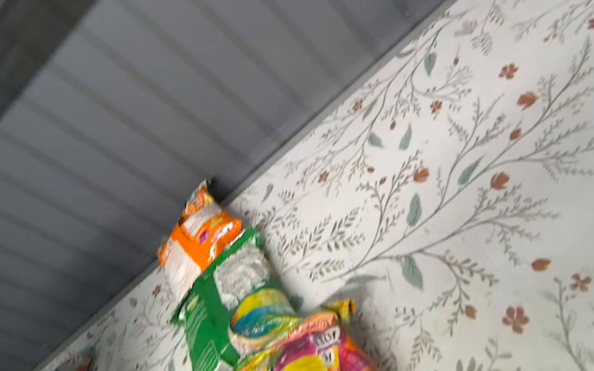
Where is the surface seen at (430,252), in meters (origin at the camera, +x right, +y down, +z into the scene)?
(0.111, 0.052, 0.375)

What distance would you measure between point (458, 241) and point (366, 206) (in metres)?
0.108

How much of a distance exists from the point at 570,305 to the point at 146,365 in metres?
0.483

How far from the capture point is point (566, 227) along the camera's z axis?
0.311 metres

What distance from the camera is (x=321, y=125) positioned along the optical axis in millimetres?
569

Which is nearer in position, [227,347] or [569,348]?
[569,348]

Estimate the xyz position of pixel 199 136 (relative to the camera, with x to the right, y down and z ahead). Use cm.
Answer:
(-13.2, -6.3, 60.6)

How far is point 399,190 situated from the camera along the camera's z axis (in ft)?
1.412

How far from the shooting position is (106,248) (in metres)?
0.697

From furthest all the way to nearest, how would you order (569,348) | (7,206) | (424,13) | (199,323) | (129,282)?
(129,282), (7,206), (424,13), (199,323), (569,348)

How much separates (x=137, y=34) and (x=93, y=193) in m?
0.235

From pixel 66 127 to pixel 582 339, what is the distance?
564 mm

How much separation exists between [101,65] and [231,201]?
250 mm

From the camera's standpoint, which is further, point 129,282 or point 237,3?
point 129,282

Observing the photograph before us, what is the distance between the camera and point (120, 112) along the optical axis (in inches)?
22.11

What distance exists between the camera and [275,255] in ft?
1.668

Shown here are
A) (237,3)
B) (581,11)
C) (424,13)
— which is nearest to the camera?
(581,11)

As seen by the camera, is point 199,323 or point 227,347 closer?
point 227,347

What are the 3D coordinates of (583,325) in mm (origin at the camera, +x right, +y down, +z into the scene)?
(176, 80, 278)

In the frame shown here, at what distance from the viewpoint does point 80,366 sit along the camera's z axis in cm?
63.2

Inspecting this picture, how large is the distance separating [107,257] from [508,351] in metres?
0.599

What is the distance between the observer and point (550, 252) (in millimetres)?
310

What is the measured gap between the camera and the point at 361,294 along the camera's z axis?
1.323ft
